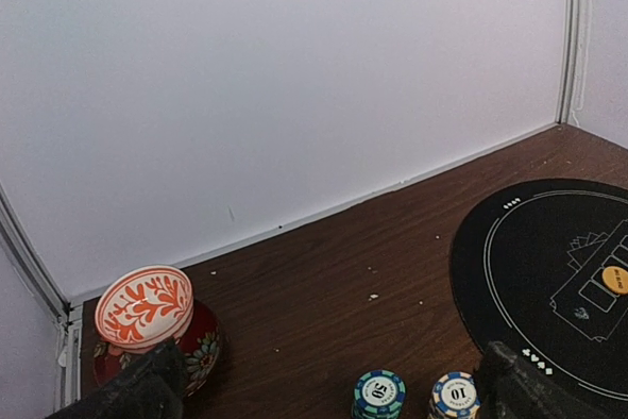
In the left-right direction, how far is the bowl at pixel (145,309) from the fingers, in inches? My estimate is 8.4 inches left.
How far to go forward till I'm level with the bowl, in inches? Close to 8.0 inches.
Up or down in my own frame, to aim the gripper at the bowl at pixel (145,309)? Shift down.
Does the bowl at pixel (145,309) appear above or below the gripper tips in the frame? In the frame, the bowl at pixel (145,309) is above the gripper tips.
